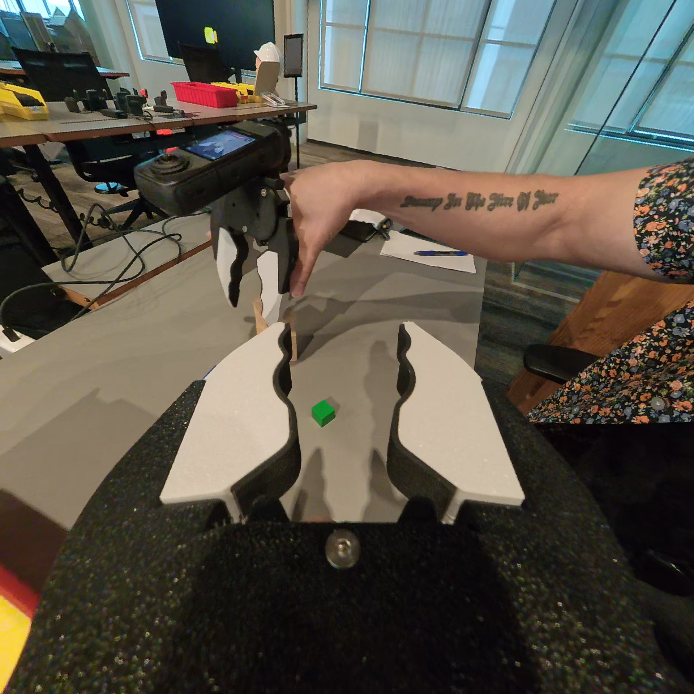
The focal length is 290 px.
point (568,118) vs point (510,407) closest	point (510,407)
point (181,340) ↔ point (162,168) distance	29 centimetres
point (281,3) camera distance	387 centimetres
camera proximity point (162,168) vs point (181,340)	point (162,168)
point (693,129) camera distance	331 centimetres
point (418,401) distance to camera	8 centimetres
